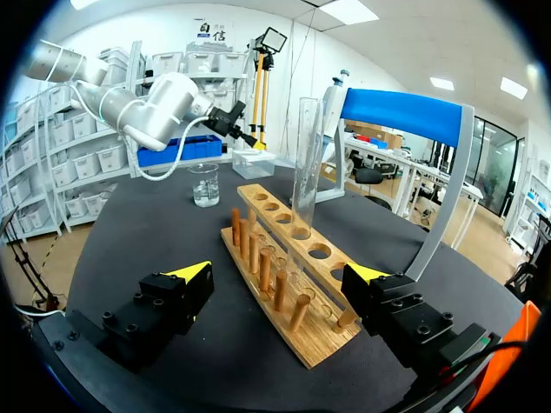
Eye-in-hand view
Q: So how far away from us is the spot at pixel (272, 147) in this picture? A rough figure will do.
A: 258 cm
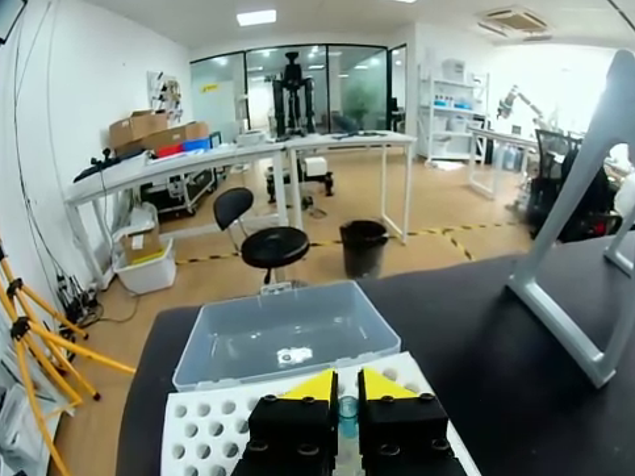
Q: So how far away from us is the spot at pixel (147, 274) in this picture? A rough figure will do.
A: 151 cm
